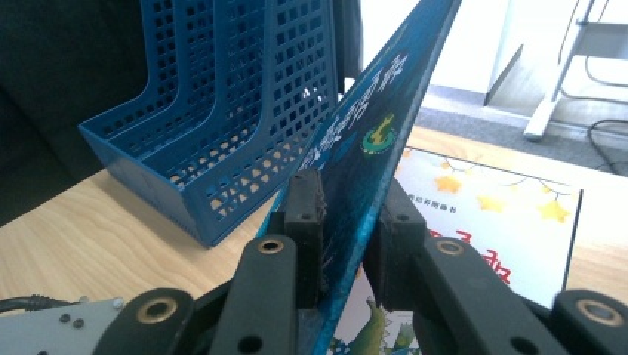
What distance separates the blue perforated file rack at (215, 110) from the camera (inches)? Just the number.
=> 15.8
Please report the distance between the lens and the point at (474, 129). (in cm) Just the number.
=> 153.0
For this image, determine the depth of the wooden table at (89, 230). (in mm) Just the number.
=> 403
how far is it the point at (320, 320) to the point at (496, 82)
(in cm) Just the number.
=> 201.8
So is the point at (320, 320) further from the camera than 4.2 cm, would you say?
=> yes
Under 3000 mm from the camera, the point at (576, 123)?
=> yes
